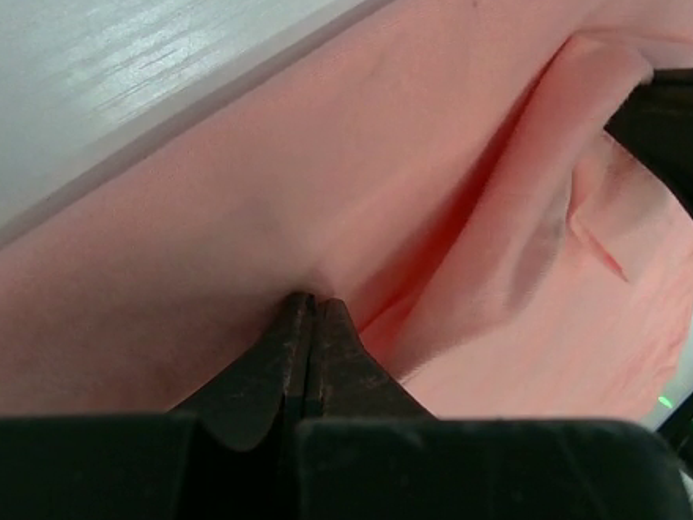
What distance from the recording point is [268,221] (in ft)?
0.411

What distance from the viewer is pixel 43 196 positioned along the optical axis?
9.9 centimetres

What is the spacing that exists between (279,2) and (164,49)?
0.023m

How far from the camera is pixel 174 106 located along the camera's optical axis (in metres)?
0.105

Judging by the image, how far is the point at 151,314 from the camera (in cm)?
11.9

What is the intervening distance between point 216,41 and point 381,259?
0.073 meters

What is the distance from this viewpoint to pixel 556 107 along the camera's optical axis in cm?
16.4

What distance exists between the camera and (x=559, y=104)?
0.163m

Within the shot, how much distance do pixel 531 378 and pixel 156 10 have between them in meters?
0.225

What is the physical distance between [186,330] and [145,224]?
0.028m

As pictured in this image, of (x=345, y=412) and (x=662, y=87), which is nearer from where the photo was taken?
(x=345, y=412)

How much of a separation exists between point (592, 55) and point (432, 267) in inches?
2.83

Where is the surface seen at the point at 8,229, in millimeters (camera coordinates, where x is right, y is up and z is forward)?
(-54, 5, 98)

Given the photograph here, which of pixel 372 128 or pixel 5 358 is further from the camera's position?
pixel 372 128

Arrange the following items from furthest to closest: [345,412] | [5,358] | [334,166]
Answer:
[334,166], [5,358], [345,412]

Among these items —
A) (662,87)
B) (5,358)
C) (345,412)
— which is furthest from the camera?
(662,87)

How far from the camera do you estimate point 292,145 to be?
118mm

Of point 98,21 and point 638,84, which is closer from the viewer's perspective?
point 98,21

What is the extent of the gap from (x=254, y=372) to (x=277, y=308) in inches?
1.73

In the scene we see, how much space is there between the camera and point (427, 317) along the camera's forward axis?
0.173 m

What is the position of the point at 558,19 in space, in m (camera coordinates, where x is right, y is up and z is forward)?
(0.054, 0.062, 0.154)

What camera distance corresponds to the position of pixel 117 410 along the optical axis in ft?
0.414

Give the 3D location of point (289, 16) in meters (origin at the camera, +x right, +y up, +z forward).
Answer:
(-0.010, 0.044, 0.110)
